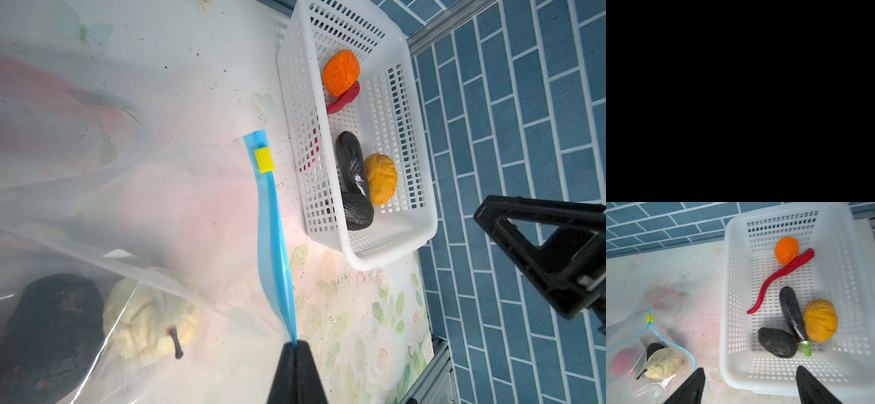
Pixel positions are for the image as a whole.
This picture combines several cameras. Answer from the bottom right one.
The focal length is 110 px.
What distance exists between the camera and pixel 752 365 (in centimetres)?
24.2

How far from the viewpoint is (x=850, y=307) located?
20.2 centimetres

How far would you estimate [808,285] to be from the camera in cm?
29.3

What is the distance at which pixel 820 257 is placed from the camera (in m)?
0.293

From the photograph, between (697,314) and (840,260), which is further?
(697,314)

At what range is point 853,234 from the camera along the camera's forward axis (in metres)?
0.205

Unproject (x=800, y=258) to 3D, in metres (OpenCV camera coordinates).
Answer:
(0.157, -0.108, 0.289)

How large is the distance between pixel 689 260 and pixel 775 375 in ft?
1.397

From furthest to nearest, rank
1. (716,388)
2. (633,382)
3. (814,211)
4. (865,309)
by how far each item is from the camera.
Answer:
(633,382)
(716,388)
(814,211)
(865,309)

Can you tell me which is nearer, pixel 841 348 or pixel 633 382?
pixel 841 348

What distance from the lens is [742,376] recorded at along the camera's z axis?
197 millimetres

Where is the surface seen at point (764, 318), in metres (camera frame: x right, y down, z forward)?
(0.068, 0.041, 0.312)

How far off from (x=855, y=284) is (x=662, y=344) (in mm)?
507

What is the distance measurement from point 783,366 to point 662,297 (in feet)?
1.403

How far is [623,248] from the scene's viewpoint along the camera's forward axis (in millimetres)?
525

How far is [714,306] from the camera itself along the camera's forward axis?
35.8 centimetres

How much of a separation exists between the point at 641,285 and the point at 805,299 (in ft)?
1.827
